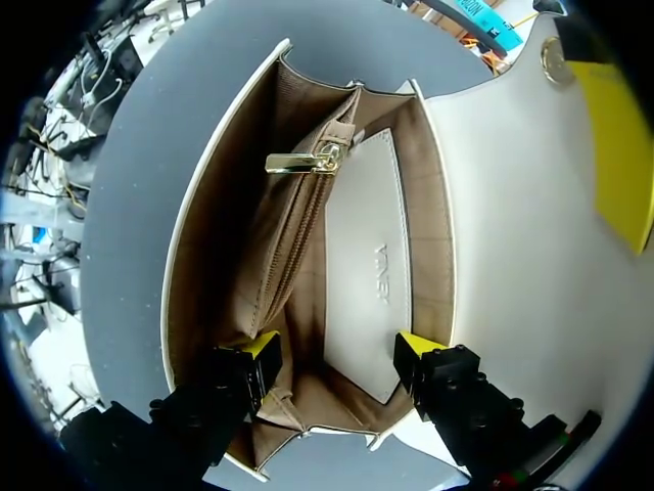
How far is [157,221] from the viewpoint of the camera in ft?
0.456

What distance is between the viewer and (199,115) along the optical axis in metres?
0.146

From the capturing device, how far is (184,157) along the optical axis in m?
0.145

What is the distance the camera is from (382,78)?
20.3 centimetres

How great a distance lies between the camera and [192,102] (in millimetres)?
142

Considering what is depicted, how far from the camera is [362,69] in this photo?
0.641ft

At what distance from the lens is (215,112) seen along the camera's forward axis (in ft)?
0.495

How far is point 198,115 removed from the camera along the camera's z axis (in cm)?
14.6

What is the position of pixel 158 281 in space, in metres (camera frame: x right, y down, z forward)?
(-0.156, 0.025, 0.139)

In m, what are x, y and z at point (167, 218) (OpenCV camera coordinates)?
(-0.148, -0.030, 0.142)

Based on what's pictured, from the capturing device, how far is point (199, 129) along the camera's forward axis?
0.484ft

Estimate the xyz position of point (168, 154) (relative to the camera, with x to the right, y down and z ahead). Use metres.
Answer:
(-0.159, -0.092, 0.139)
